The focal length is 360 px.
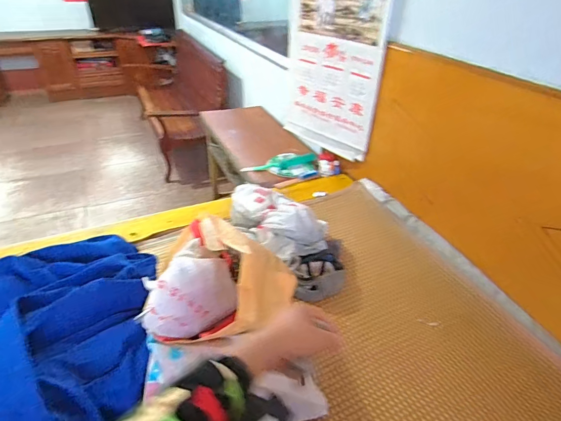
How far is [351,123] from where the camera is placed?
1.411m

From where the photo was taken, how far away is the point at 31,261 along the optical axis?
0.894 meters

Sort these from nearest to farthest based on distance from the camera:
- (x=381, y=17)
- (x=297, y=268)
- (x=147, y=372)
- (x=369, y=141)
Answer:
(x=147, y=372) → (x=297, y=268) → (x=381, y=17) → (x=369, y=141)

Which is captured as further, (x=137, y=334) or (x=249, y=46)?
(x=249, y=46)

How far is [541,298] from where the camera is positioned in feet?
2.946

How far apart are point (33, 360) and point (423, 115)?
1.173 metres

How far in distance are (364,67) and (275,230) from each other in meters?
0.705

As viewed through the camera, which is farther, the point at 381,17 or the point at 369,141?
the point at 369,141

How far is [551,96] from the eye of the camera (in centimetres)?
73.4

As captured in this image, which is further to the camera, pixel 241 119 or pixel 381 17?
pixel 241 119

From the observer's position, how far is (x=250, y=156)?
1.893 m

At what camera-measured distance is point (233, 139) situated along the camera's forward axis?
198.3cm

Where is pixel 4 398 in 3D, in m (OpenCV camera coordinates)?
(-0.470, 0.321, 0.607)

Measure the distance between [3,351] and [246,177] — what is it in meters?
1.085

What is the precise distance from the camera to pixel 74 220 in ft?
7.821

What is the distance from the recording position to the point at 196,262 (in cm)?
69.8

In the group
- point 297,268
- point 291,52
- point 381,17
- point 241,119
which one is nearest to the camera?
point 297,268

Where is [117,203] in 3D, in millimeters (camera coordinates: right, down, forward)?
(-1139, -51, 2495)

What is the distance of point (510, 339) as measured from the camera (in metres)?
0.922

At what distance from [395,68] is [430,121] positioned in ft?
0.709

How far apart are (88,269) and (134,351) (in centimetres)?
27.9

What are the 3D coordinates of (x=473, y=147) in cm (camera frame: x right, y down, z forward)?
(53.5, -17.4, 98.7)

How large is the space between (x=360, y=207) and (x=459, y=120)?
45.4cm
